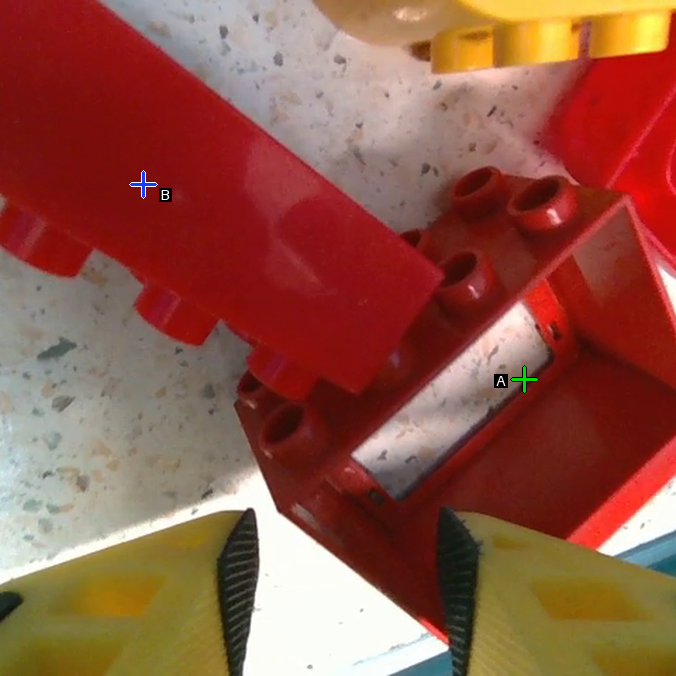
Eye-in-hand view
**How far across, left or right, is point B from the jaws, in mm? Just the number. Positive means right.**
-20

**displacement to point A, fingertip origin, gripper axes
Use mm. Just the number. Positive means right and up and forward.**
(39, 9, 38)

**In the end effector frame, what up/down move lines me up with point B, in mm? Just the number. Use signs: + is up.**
62

